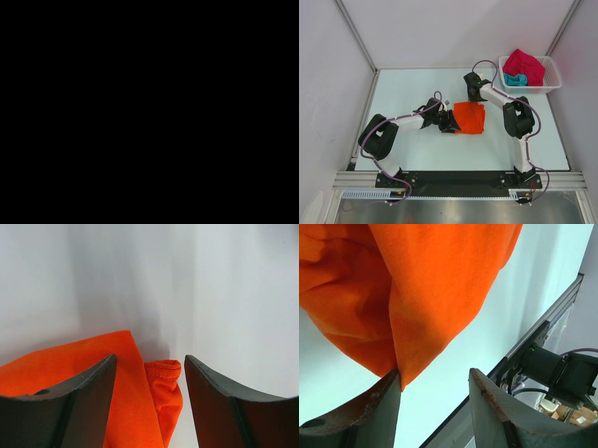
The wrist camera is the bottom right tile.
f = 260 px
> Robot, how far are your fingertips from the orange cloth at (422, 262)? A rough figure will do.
Approximately 7 cm.
